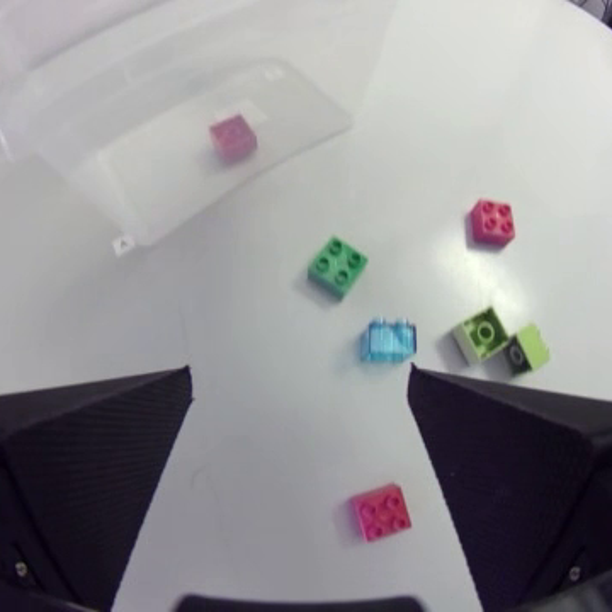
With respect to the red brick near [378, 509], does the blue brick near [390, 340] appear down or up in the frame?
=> up
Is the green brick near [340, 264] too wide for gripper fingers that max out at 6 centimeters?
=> No.
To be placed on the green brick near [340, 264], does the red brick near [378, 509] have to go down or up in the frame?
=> up
